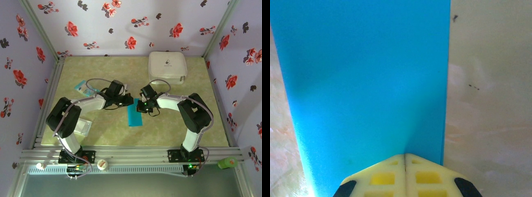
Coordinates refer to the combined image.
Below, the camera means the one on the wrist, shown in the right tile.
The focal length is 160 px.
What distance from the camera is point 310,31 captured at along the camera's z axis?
0.10 m

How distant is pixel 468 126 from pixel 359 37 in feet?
0.23

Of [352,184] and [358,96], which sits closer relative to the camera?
[352,184]

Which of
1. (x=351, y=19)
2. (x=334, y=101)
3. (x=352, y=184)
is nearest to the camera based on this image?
(x=352, y=184)

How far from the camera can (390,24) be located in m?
0.07

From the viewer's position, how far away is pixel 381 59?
8.0 cm

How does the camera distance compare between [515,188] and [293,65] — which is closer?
[515,188]

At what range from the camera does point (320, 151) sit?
13.4cm

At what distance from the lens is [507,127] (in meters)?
0.07

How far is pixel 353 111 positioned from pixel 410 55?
0.05 meters

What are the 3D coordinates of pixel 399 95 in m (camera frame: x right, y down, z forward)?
(-0.001, -0.002, 0.082)

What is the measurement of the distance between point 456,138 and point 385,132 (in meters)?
0.04

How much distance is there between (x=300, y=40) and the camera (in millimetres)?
106

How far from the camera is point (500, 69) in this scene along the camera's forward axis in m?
0.06

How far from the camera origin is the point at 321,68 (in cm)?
10.4

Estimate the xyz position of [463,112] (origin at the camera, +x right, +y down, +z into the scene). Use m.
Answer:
(0.028, 0.006, 0.072)

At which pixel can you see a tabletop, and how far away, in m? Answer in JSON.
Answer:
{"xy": [487, 103], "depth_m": 0.066}
